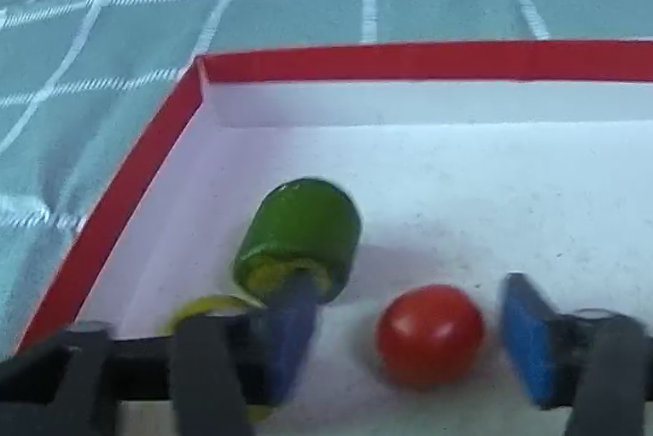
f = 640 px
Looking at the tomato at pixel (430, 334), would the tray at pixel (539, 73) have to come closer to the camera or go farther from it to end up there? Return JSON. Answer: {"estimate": "closer"}
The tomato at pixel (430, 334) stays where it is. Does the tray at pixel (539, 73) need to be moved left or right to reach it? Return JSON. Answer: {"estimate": "left"}
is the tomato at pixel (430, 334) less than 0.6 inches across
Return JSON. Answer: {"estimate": false}
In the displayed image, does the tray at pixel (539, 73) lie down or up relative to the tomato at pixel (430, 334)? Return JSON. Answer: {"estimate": "up"}
